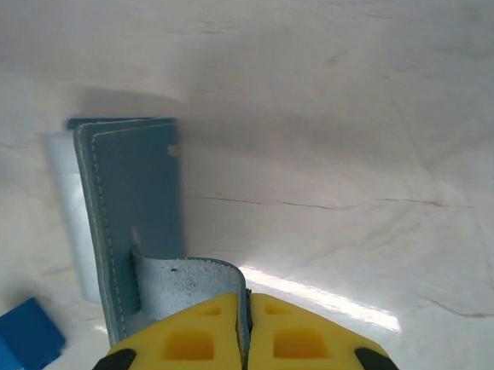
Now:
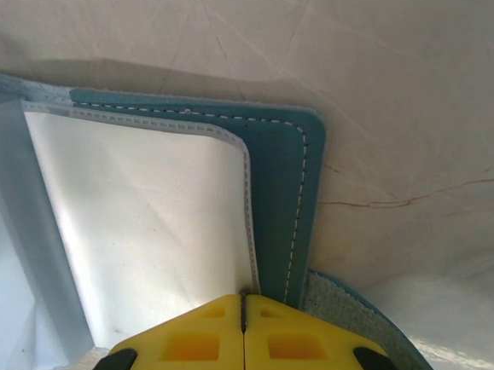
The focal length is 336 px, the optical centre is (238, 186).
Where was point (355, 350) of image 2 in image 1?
on the gripper
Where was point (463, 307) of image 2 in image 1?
[371, 265]
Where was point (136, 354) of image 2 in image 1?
on the gripper
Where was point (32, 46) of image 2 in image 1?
[174, 111]
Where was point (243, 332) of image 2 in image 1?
on the gripper
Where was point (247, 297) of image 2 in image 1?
on the gripper
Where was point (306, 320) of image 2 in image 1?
on the gripper
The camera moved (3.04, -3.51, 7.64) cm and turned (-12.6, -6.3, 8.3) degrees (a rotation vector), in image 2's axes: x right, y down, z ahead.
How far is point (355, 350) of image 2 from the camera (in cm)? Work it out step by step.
Match in image 1: it moves with the camera, so can't triangulate
Estimated depth ≈ 6.1 cm
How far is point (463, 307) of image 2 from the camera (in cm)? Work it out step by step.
Match in image 1: (371, 265)
Lens distortion: small
With the camera's turn undone = (371, 265) rotated by (12.6, 6.3, -8.3) degrees = (418, 169)
Disparity in y = 169 - 307 = -138 px
Pixels from centre = 169 - 186 = -17 px
Depth = (focal length * move down - pixels from centre * move ahead) / disparity = (336 * (-3.51) - (-17) * 7.64) / (-138) = (-1179.36 - (-129.88)) / (-138) = -1049.48 / (-138) = 7.6 cm
